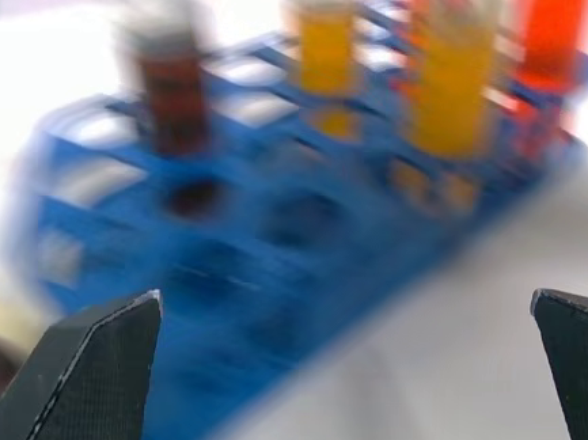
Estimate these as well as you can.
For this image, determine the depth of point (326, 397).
It's about 6.3 inches away.

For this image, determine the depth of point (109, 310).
It's about 3.2 inches away.

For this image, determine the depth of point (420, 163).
It's about 7.5 inches away.

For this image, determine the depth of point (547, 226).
It's about 8.7 inches away.

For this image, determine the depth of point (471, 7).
It's about 6.4 inches away.

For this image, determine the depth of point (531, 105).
It's about 8.7 inches away.

